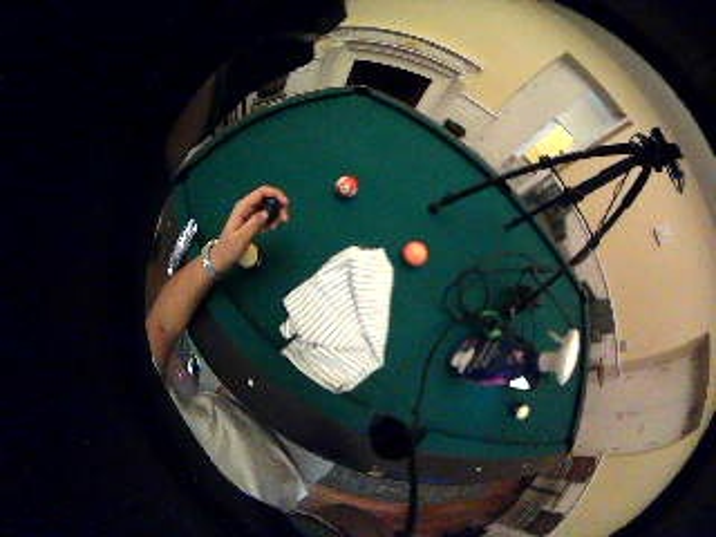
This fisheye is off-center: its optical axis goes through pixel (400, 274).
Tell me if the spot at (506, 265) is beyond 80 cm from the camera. No.
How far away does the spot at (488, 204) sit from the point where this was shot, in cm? I'd say 68.2 cm.
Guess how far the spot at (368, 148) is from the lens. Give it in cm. About 55.3 cm from the camera.
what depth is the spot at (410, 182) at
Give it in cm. About 55.3 cm from the camera.
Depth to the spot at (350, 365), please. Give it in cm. That's 30.1 cm.
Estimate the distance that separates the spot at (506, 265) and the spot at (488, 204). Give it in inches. Best guess: 11.9 in.
